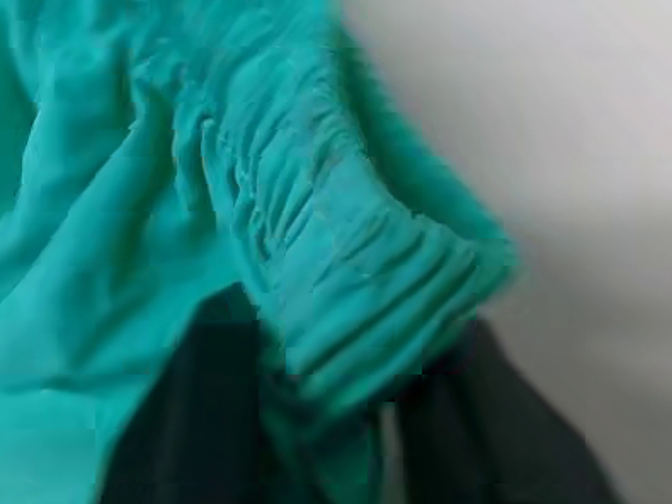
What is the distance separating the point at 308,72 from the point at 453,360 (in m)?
0.042

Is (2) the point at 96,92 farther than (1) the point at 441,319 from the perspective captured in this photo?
Yes

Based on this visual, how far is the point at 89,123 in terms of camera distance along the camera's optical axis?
108 millimetres

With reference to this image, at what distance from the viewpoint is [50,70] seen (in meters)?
0.112

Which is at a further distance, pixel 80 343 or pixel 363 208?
pixel 80 343

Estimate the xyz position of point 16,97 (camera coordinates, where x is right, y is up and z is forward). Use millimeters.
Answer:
(-62, 30, 122)

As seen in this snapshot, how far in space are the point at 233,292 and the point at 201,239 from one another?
0.025 m

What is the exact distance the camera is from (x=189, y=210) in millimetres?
102

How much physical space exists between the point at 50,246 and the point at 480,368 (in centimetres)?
7.4

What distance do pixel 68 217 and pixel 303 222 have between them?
48 millimetres

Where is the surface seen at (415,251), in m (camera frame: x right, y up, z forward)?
(0.008, 0.000, 0.069)

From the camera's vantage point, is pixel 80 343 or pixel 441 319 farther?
pixel 80 343

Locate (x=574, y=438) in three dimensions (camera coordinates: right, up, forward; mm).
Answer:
(23, -18, 69)

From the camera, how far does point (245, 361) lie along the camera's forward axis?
0.222 ft

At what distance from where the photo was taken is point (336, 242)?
2.88 inches

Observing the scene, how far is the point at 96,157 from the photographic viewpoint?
0.355 ft

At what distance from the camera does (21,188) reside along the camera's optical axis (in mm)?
115

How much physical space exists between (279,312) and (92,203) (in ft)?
0.151

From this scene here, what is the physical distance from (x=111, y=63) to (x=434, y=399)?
0.254ft

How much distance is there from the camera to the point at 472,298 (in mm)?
69

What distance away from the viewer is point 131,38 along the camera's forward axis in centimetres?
10.7
